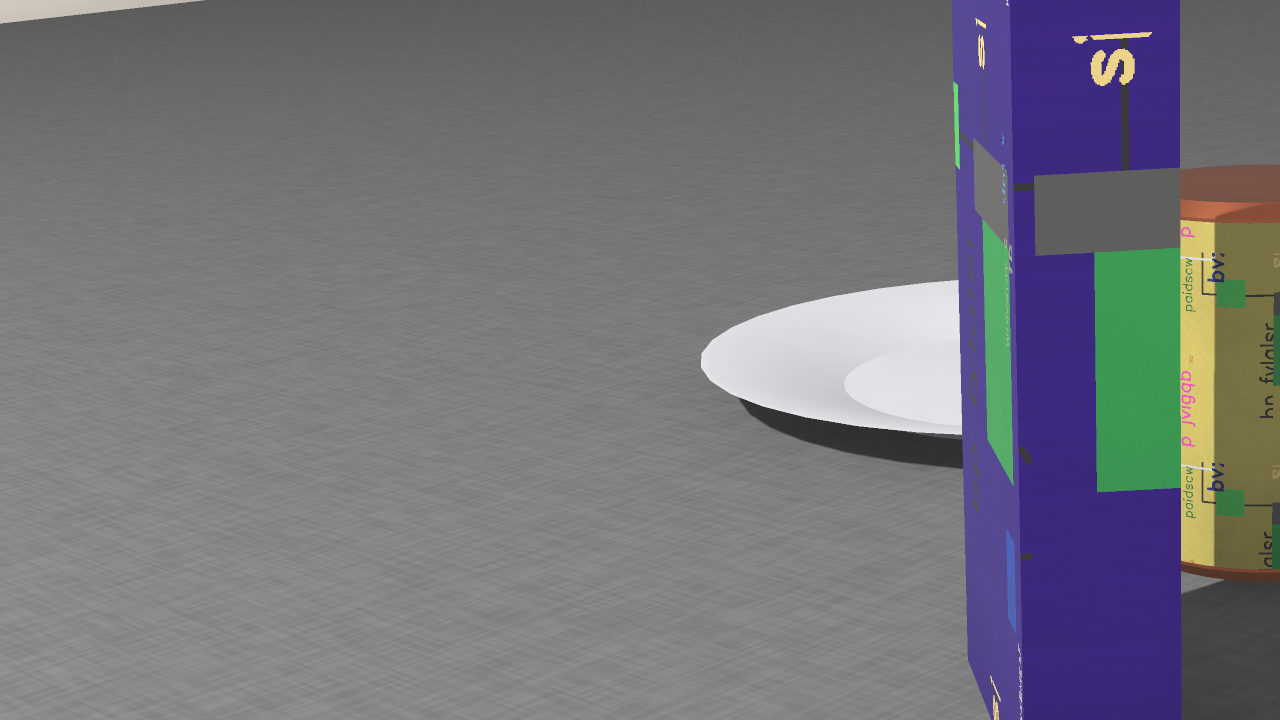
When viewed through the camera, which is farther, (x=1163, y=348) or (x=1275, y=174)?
(x=1275, y=174)

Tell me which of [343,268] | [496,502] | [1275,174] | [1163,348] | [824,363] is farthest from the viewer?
[343,268]

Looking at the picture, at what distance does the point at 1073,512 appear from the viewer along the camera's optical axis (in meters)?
0.512

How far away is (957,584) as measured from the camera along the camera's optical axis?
0.681 meters

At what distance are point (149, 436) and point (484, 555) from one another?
22.1cm

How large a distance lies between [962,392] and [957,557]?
117 millimetres

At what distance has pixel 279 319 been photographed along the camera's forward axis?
1.098 meters

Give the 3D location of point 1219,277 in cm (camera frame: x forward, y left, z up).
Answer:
(64.8, -16.1, 2.3)

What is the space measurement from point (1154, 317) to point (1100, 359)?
15 mm

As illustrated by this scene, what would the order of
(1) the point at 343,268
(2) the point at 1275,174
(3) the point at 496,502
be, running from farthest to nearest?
(1) the point at 343,268, (3) the point at 496,502, (2) the point at 1275,174

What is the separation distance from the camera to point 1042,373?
505 mm

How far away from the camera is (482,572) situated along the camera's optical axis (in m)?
0.716

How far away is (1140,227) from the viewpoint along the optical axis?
49.7 cm

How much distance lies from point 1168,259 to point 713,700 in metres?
0.178

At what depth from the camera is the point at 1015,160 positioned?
0.494 metres

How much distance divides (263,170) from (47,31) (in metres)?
1.339

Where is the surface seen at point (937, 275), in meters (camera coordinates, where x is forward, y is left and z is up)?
(1.112, -0.142, 0.040)

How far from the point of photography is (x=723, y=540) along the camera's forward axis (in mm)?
733

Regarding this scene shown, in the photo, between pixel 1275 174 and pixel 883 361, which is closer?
pixel 1275 174

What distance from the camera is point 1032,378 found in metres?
0.505

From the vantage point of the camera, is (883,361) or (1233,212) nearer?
(1233,212)

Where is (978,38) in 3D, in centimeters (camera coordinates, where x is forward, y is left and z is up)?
(53.5, -7.8, 7.4)

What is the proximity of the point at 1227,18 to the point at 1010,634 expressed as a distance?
5.757 feet
